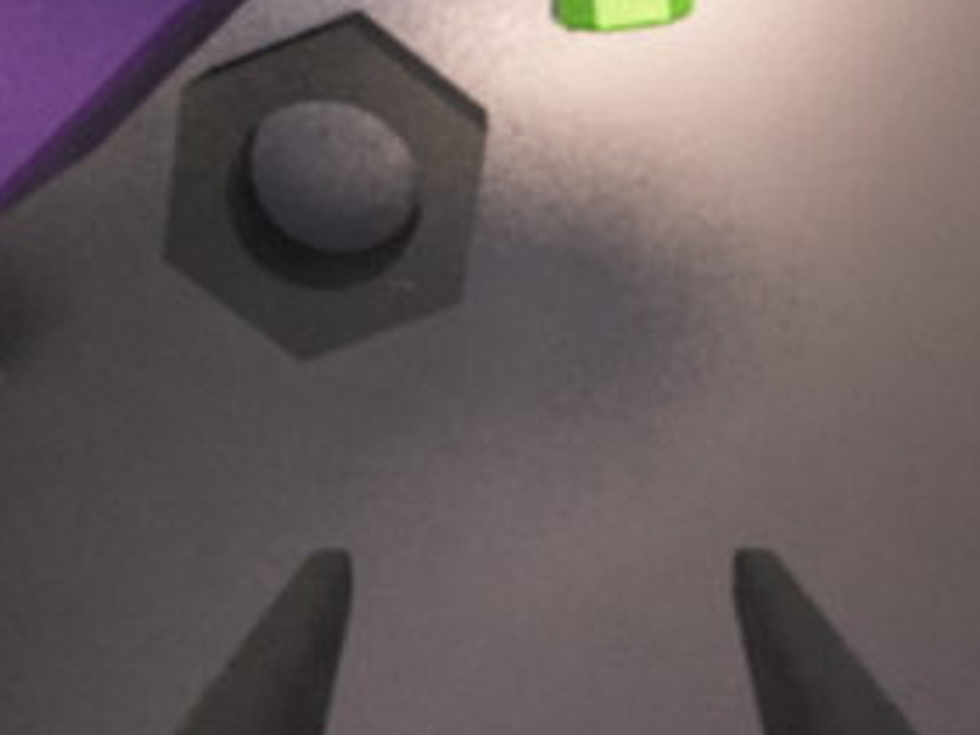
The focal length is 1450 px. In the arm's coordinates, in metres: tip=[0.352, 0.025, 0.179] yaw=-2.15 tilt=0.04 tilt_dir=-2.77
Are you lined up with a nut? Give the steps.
Nut: at (285, 267)
Going straight down, the gripper lands at: (518, 294)
Gap right in the picture: about -0.032 m
Gap up in the picture: about 0.008 m
Picture right, in the arm's axes = (cos(yaw), sin(yaw)) = (cos(-2.15), sin(-2.15)) = (-0.547, -0.837)
Picture up, in the arm's axes = (-sin(yaw), cos(yaw)) = (0.837, -0.547)
Move = gap right * picture right + gap up * picture up = -0.032 * (-0.547, -0.837) + 0.008 * (0.837, -0.547) = (0.024, 0.022) m
New position = tip + move = (0.352, 0.025) + (0.024, 0.022) = (0.376, 0.047) m
Distance to move = sqrt(0.024^2 + 0.022^2) = 0.033 m
Lined up (within 0.02 m)? 0.033 >= 0.02, so no
